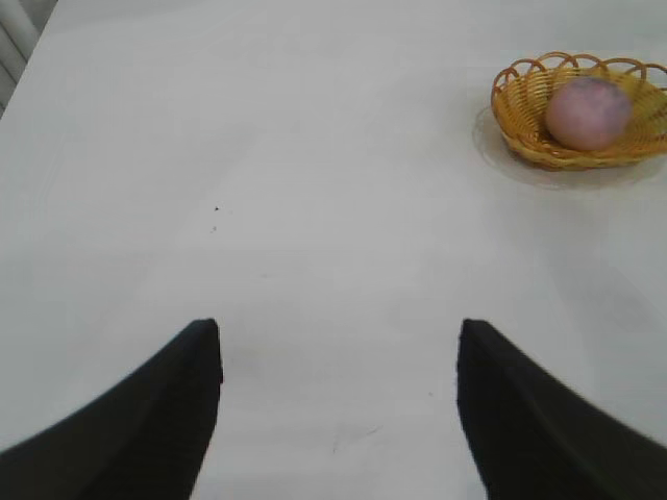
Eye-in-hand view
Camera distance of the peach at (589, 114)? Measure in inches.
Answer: approximately 15.1 inches
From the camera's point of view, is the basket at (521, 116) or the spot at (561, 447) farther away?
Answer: the basket at (521, 116)
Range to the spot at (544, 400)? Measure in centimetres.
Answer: approximately 8.7 centimetres
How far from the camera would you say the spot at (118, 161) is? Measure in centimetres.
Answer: approximately 39.2 centimetres
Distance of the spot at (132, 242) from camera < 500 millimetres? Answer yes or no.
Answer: yes
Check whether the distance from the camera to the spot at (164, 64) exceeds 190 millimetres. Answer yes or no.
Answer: yes
